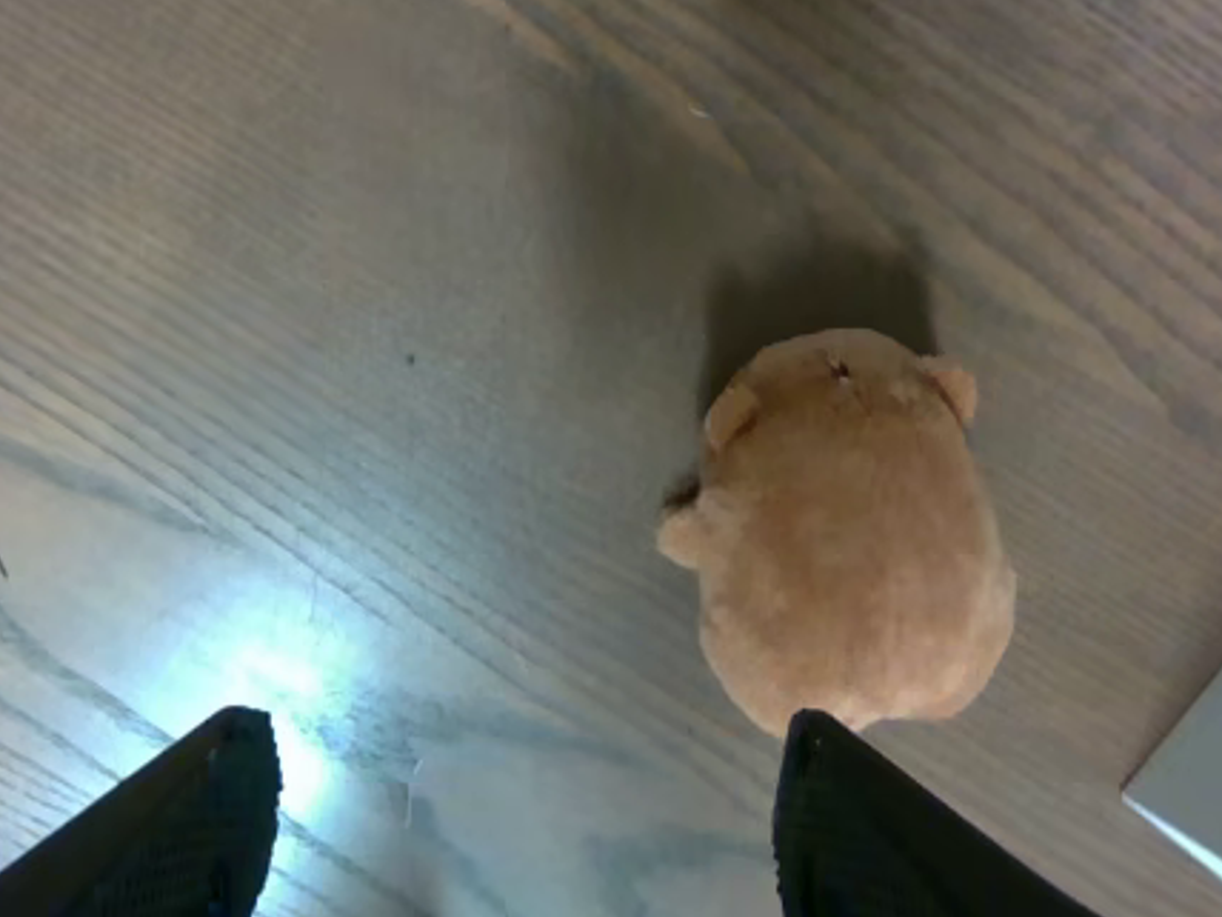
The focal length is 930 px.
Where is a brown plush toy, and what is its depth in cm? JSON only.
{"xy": [832, 532], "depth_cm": 22.0}
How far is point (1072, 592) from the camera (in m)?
0.31
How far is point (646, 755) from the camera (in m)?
0.30
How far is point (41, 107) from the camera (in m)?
0.29
